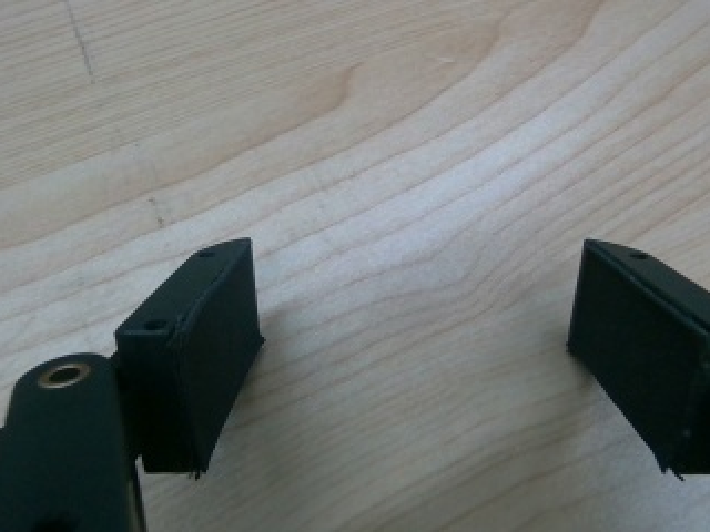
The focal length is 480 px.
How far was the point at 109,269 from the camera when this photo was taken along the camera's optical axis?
0.377ft

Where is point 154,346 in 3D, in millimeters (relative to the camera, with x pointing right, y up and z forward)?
(-25, -10, 62)

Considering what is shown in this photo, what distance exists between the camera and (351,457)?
9.4cm

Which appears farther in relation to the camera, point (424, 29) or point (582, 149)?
point (424, 29)

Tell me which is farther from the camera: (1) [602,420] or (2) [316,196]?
(2) [316,196]

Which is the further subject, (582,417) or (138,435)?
(582,417)

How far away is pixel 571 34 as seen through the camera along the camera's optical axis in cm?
14.8

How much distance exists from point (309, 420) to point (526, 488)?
44 mm

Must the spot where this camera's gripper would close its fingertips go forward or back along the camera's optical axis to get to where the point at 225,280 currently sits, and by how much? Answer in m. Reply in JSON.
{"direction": "back", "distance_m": 0.035}

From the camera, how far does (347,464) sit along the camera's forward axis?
0.093m

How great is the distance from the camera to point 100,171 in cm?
12.8

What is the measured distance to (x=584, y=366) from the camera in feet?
0.327

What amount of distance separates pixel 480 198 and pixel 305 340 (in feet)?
0.184

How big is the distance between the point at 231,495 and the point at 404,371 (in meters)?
0.041

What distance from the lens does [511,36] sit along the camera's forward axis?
0.148 metres

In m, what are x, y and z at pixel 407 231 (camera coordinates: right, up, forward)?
(0.013, 0.008, 0.117)

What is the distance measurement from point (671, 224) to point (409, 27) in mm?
96

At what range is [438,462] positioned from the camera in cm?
9.2

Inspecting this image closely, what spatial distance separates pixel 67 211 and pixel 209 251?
60 millimetres

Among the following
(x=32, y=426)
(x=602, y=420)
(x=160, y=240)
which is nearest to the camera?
(x=32, y=426)

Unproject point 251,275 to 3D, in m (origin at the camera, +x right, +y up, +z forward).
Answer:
(-0.019, -0.002, 0.088)

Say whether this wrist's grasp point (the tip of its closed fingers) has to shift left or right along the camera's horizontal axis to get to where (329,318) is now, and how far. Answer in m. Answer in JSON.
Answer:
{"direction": "left", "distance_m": 0.021}

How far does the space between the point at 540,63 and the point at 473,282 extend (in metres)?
0.078

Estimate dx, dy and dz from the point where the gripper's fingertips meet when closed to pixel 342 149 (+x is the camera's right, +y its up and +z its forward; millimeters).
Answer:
(-18, 33, 18)

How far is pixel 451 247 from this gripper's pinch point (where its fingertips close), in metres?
0.011

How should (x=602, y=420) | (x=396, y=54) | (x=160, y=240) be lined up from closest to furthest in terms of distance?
(x=602, y=420)
(x=160, y=240)
(x=396, y=54)

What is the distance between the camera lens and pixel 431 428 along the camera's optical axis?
9.5 cm
